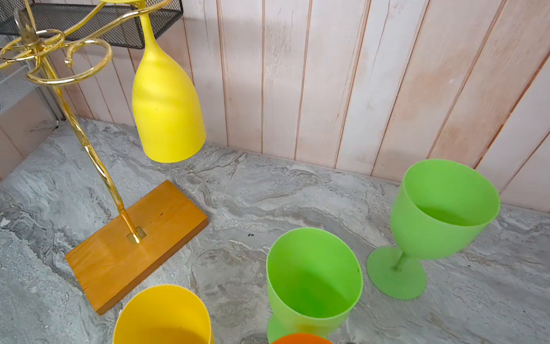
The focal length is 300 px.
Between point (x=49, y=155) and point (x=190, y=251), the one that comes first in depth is point (x=190, y=251).
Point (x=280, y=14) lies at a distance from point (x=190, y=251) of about 0.368 metres.
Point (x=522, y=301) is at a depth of 0.442 metres.
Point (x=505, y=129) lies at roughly 0.488 metres from the camera.
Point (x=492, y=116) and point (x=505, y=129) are 0.027 metres apart.
